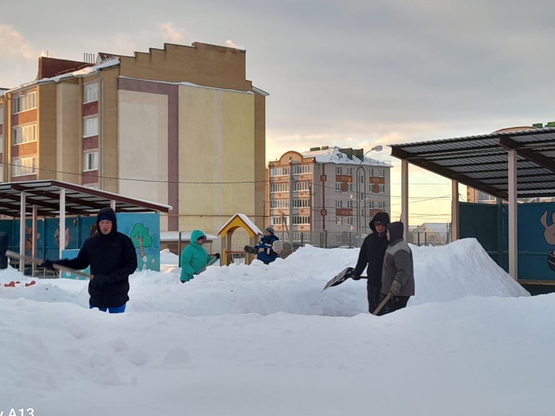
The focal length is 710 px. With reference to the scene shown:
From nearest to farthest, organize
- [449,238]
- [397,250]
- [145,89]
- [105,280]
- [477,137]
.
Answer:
[105,280]
[397,250]
[477,137]
[449,238]
[145,89]

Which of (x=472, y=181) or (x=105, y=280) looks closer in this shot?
(x=105, y=280)

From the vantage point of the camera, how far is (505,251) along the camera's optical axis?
814 inches

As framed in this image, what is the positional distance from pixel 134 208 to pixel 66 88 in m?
23.1

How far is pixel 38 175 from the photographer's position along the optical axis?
45.3 metres

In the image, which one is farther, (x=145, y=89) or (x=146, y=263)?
(x=145, y=89)

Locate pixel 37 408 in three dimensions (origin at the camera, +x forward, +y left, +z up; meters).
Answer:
(4.52, 1.54, -1.28)

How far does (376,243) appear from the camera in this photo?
9.58 meters

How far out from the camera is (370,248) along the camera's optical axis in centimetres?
962

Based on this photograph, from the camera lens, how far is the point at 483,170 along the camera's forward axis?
19.3 metres

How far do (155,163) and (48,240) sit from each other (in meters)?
16.7

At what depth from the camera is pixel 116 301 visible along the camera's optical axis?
7481mm

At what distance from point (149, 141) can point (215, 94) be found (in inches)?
221

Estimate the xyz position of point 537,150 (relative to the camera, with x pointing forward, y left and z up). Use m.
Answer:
(16.35, -5.98, 1.32)

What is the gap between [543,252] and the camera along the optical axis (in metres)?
19.4

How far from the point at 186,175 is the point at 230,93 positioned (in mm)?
6416

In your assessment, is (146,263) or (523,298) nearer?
(523,298)

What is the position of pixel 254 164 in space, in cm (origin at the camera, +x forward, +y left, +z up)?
(4793, 158, 295)

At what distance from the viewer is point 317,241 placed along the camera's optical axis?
54.4 metres

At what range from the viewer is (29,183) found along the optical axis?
20.5m

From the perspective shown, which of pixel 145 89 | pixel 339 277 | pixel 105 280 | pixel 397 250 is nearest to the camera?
pixel 105 280

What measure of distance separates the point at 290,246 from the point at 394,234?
741 inches

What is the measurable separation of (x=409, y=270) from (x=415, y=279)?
6.34 meters
